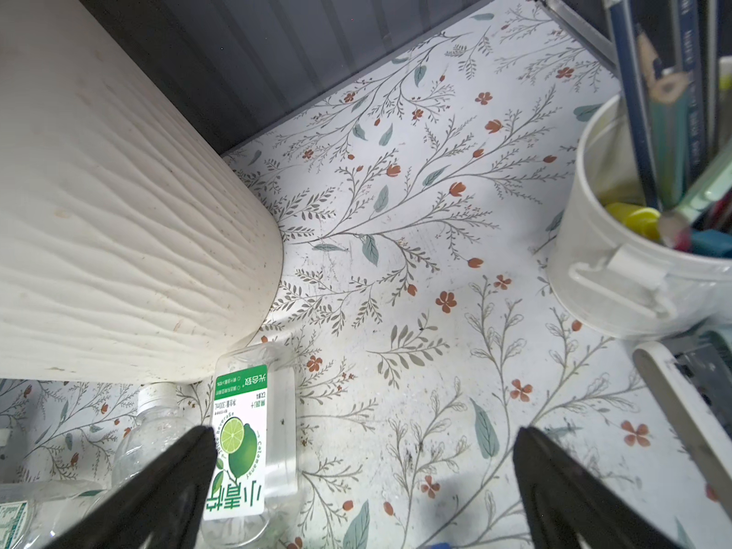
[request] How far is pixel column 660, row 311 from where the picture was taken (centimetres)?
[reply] Around 14.2 cm.
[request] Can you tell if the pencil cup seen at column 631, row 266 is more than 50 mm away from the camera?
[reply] yes
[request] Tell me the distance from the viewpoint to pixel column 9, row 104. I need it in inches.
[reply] Maybe 5.2 in.
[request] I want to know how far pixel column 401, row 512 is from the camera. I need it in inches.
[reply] About 8.4 in.
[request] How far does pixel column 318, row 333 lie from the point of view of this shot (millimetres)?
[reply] 290 mm, roughly.
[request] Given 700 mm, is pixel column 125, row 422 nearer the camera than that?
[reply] yes
